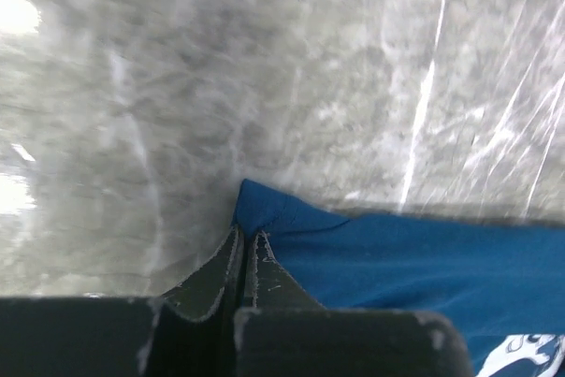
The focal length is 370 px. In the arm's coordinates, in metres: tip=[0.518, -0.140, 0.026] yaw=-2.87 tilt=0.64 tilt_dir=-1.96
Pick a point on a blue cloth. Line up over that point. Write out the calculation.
Blue cloth: at (495, 279)
Spot straight below the gripper: (242, 228)
Error right in the image ≈ 0.172 m
Error up in the image ≈ -0.070 m
Image right, in the arm's axes = (cos(yaw), sin(yaw)) = (cos(-2.87), sin(-2.87)) = (-0.963, -0.268)
Image up, in the arm's axes = (-sin(yaw), cos(yaw)) = (0.268, -0.963)
Move = error right × image right + error up × image up = 0.172 × (-0.963, -0.268) + (-0.070) × (0.268, -0.963) = (-0.184, 0.021) m
Goal = tip + move = (0.518, -0.140) + (-0.184, 0.021) = (0.334, -0.119) m
Length of the move = √((-0.184)² + 0.021²) = 0.185 m
Already lined up (within 0.02 m)? 0.185 ≥ 0.02, so no
